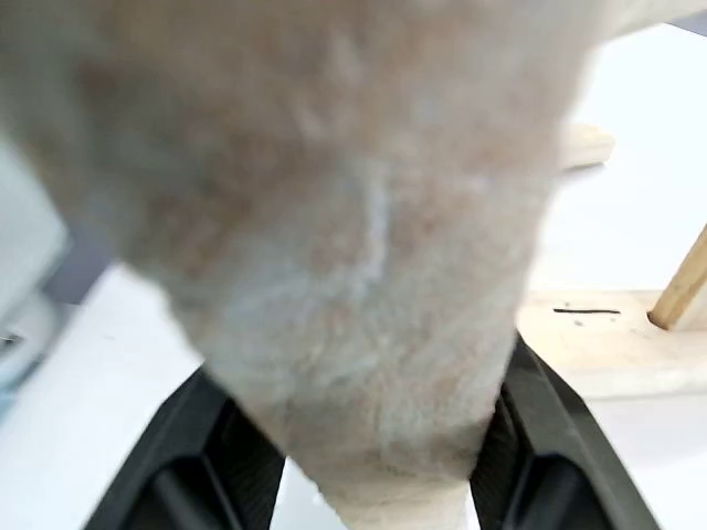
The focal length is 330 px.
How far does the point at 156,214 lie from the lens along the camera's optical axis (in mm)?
46

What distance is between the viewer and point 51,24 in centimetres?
3.6

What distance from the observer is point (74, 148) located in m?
0.042

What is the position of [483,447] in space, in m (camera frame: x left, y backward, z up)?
(-0.021, -0.062, -0.031)

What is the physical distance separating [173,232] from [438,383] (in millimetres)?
46

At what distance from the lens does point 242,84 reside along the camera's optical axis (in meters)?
0.040

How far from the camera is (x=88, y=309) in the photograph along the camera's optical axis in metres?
0.240

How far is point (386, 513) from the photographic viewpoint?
0.073m

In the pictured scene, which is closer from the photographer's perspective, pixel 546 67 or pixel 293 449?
pixel 546 67

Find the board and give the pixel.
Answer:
[354,244]

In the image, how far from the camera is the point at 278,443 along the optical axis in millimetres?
61

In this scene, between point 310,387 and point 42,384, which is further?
point 42,384

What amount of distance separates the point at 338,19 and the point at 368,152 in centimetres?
1.4

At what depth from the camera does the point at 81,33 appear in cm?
3.7

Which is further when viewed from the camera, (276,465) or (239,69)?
(276,465)

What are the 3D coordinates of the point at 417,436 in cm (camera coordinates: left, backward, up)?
(-0.9, -5.8, -2.7)

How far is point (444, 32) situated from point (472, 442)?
6.2 cm
